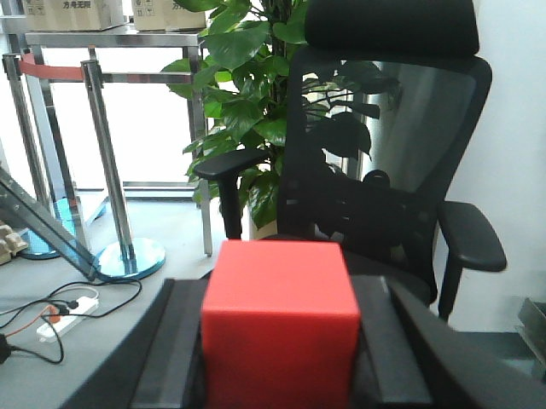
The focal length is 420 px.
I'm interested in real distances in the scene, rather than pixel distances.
**Checking: how far is the point at column 43, row 163 from the point at column 241, row 89? Tell me briefly.**
~1.135 meters

**Checking: how far is the red magnetic block at column 280, row 319 from the point at column 517, row 194? Tell me briefly.**
~1.179 meters

**Checking: how far is the point at column 523, row 78 from the point at column 123, row 371? Tell me briefly.**
~1.120 meters

**Checking: how far is the point at column 381, row 14 from the point at column 318, row 140? Tell me briefly.**
~0.329 meters

**Estimate the distance from the camera to the red magnetic block at column 280, row 319. Tell me briefly.**
0.080 meters or so.

**How far off is the point at column 381, row 14 from whoever took this picture? Tell me briefly.**
0.942 meters.

